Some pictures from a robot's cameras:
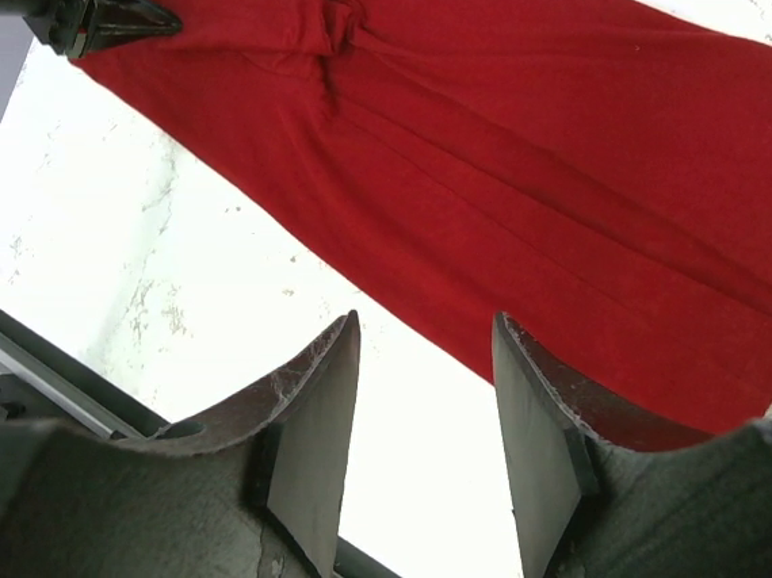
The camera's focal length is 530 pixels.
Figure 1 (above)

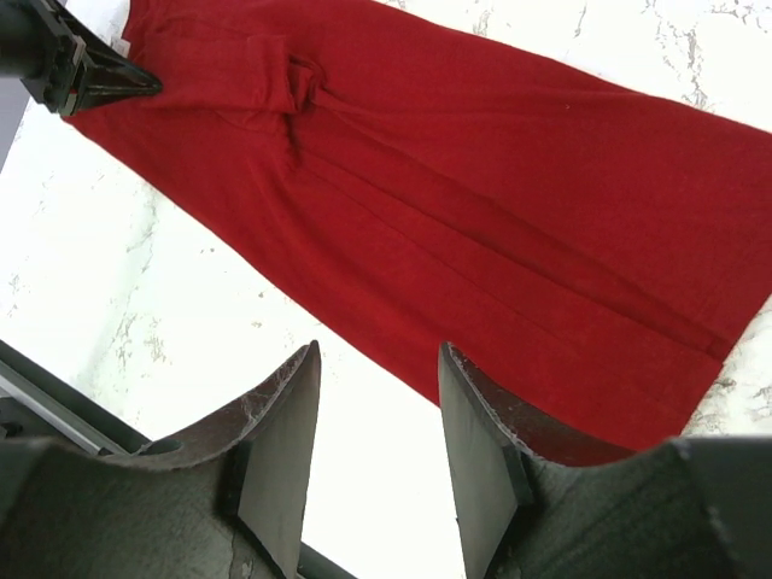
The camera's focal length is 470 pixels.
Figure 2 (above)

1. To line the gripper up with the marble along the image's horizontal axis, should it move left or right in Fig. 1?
left
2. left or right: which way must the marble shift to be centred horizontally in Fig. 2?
right
